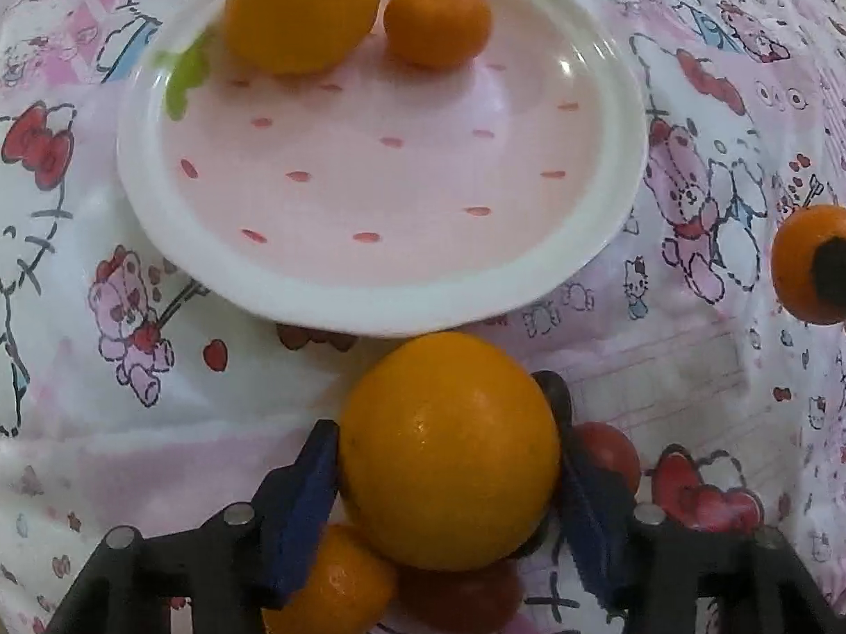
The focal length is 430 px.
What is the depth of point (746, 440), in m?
0.143
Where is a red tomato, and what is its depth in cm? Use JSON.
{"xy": [607, 445], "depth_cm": 12.4}
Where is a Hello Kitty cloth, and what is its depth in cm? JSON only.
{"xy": [94, 392], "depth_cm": 10.5}
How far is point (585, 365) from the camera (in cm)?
14.5
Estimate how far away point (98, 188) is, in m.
0.115
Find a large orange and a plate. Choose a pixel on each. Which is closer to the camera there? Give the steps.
Large orange: at (449, 439), depth ≈ 9.2 cm
Plate: at (379, 198), depth ≈ 14.5 cm
Comparison: 9.2 < 14.5
Answer: large orange
